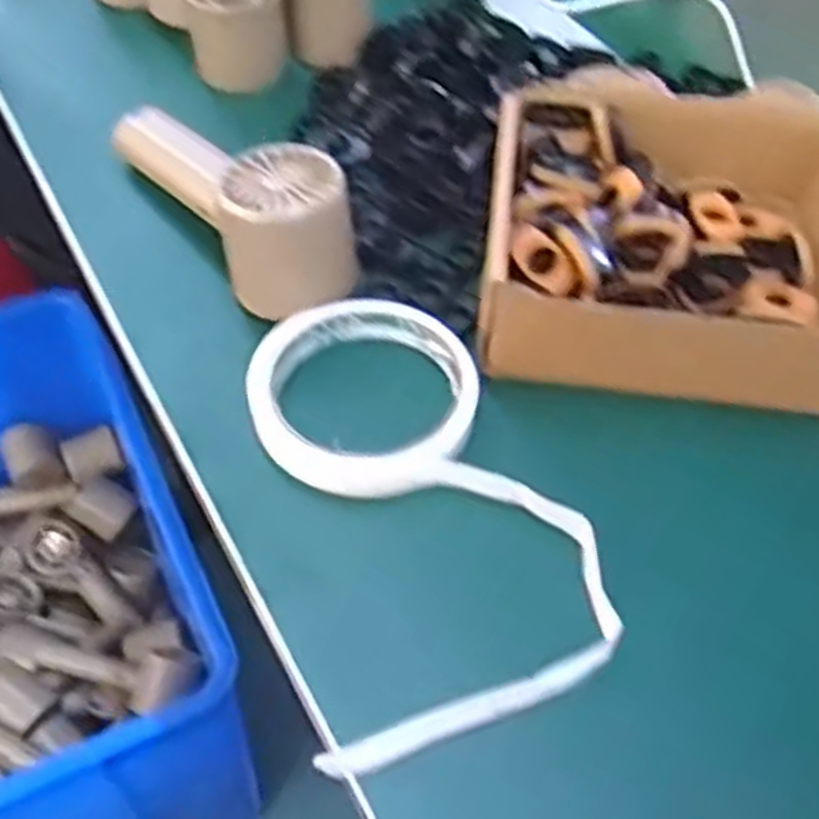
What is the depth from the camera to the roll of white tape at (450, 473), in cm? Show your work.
Edge pixels: (341, 300), (423, 749)
Actual size across the line of sight ≈ 18.0 cm
Size in pixels = sqrt((423 - 341)^2 + (749 - 300)^2) = 456 px
Focal length ≈ 930 px
Depth = focal length * actual size / size in pixels = 930 * 18.0 / 456 = 36.7 cm
